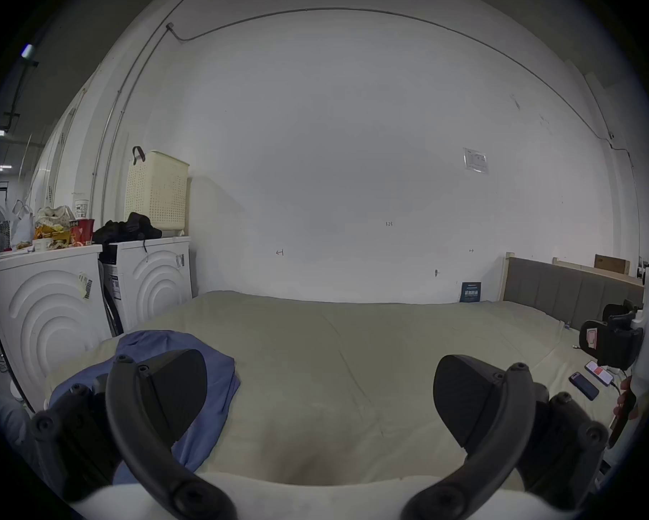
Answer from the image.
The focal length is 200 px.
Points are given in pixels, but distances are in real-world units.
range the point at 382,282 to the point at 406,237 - 30.4 cm
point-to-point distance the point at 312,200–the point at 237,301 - 71.2 cm
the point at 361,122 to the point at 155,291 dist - 152.3 cm
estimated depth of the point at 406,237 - 114.5 cm
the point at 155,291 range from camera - 79.8 cm
